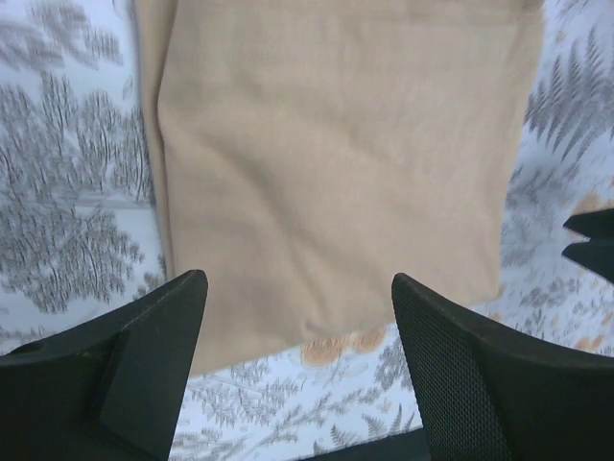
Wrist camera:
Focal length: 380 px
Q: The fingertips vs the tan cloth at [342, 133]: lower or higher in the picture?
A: In the picture, the fingertips appear lower than the tan cloth at [342, 133].
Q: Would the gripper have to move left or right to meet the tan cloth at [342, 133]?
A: Should be right.
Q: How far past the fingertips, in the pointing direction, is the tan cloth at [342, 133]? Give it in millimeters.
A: Around 85 millimeters to go.
